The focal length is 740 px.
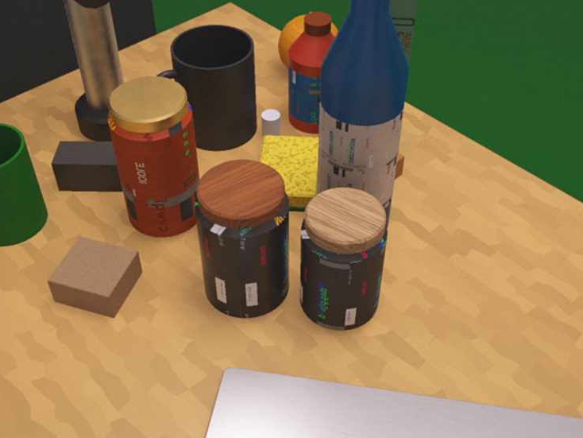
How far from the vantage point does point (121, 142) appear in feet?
2.202

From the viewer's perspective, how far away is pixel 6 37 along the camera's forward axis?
114.3 centimetres

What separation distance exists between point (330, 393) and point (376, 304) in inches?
3.86

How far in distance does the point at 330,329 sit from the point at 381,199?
0.138 metres

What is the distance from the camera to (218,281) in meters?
0.649

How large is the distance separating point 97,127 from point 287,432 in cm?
43.4

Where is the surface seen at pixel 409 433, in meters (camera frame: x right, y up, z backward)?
(0.093, -0.170, -0.587)

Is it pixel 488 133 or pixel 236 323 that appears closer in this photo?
pixel 236 323

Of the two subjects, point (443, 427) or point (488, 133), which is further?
point (488, 133)

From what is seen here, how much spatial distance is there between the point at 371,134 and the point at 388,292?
0.155m

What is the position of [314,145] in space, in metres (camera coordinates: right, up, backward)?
(0.025, 0.082, -0.824)

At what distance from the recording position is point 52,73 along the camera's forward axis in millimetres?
1235

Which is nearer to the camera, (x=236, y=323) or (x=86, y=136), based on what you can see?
(x=236, y=323)

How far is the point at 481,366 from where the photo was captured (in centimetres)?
64.6

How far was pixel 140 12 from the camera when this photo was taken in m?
1.295

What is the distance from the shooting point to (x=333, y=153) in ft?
2.222

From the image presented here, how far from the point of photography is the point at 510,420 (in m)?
0.595
